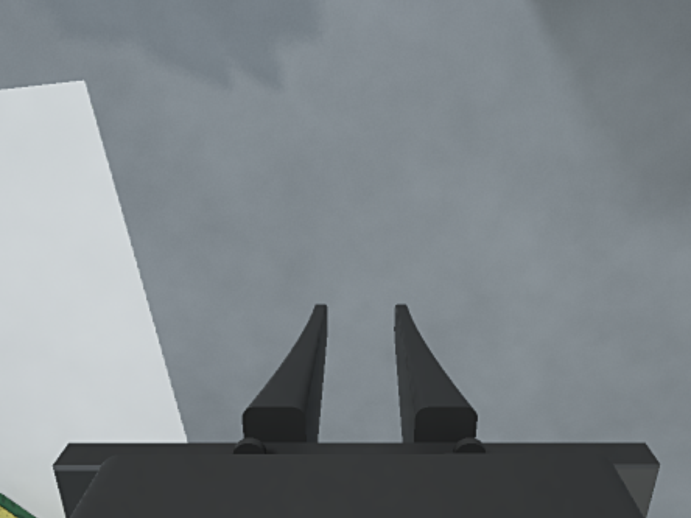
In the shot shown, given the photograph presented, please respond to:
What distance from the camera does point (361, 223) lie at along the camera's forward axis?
0.272 m

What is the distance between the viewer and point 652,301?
28.4cm

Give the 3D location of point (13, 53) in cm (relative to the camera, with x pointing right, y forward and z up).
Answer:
(-14.6, 24.7, 9.1)

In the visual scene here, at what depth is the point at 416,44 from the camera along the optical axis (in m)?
0.240

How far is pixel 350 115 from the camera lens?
0.830 feet

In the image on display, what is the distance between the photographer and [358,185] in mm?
265

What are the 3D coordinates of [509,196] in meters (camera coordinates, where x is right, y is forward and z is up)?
(0.081, 0.265, 0.031)

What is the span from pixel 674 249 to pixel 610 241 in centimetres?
3.4

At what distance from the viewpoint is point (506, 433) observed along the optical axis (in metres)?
0.318

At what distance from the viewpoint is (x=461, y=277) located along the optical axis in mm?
282

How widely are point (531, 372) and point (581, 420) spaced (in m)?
0.047

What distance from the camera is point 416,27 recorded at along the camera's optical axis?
9.36 inches

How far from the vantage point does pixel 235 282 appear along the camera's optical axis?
11.27 inches

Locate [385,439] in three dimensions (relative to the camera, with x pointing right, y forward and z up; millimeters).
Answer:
(24, 322, -106)
